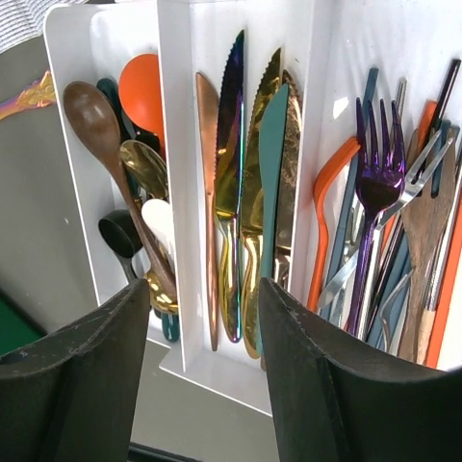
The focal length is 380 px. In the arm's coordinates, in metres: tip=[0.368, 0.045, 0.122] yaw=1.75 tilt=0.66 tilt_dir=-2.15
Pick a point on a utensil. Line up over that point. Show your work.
Utensil: at (89, 113)
Where the gripper would land: (285, 207)
Gap right in the picture ≈ -0.123 m
Gap up in the picture ≈ 0.050 m
Picture right, in the arm's axes = (cos(yaw), sin(yaw)) = (cos(1.75), sin(1.75)) = (-0.178, 0.984)
Picture up, in the arm's axes = (-sin(yaw), cos(yaw)) = (-0.984, -0.178)
Move = gap right × picture right + gap up × picture up = -0.123 × (-0.178, 0.984) + 0.050 × (-0.984, -0.178) = (-0.027, -0.130) m
New position = tip + move = (0.368, 0.045) + (-0.027, -0.130) = (0.341, -0.085) m
Distance to move = √((-0.027)² + (-0.130)²) = 0.133 m
Lined up already (within 0.02 m)? 0.133 ≥ 0.02, so no
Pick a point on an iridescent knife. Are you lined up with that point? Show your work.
Iridescent knife: at (38, 95)
Where the gripper would land: (285, 207)
Gap right in the picture ≈ -0.208 m
Gap up in the picture ≈ 0.054 m
Picture right, in the arm's axes = (cos(yaw), sin(yaw)) = (cos(1.75), sin(1.75)) = (-0.178, 0.984)
Picture up, in the arm's axes = (-sin(yaw), cos(yaw)) = (-0.984, -0.178)
Move = gap right × picture right + gap up × picture up = -0.208 × (-0.178, 0.984) + 0.054 × (-0.984, -0.178) = (-0.016, -0.214) m
New position = tip + move = (0.368, 0.045) + (-0.016, -0.214) = (0.352, -0.169) m
Distance to move = √((-0.016)² + (-0.214)²) = 0.215 m
Lined up (within 0.02 m)? 0.215 ≥ 0.02, so no
